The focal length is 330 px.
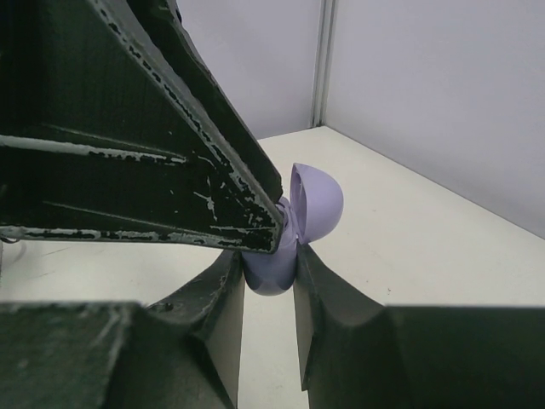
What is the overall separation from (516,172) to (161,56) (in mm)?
630

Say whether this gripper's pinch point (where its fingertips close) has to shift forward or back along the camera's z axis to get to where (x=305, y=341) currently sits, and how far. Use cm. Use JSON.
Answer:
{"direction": "back", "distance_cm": 5.0}

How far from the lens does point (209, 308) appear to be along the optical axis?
0.075m

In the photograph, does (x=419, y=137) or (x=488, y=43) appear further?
(x=419, y=137)

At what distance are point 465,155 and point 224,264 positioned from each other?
63.0 cm

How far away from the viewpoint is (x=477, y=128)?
0.575 metres

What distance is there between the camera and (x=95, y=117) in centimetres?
8.1

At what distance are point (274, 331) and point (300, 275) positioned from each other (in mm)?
263

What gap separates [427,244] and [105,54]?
0.498 metres

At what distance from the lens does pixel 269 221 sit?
0.096m

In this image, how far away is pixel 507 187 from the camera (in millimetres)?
560

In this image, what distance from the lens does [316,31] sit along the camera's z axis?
805 millimetres

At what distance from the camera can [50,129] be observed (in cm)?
8.1

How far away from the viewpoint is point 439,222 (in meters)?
0.534

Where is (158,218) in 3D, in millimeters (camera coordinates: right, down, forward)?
(-32, 3, 93)

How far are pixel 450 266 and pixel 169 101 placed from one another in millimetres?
468

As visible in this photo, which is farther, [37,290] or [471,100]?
[471,100]

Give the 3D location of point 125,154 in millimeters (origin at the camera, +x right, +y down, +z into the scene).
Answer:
(-38, -13, 84)

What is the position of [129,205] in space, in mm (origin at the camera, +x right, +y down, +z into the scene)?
(-40, 0, 90)

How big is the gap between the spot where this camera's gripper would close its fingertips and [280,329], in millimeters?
238

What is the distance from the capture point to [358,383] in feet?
0.175

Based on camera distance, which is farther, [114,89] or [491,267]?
[491,267]

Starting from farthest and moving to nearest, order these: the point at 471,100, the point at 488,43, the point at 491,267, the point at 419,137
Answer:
1. the point at 419,137
2. the point at 471,100
3. the point at 488,43
4. the point at 491,267

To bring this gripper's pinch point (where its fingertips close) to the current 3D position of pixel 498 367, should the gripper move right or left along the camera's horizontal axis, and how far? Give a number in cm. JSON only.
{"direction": "right", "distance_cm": 2.2}

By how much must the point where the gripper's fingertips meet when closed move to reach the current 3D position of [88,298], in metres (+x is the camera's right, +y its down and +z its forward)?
(-0.215, 0.089, 0.233)

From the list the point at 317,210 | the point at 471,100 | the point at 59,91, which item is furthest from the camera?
the point at 471,100

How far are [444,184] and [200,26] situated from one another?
58.5 cm
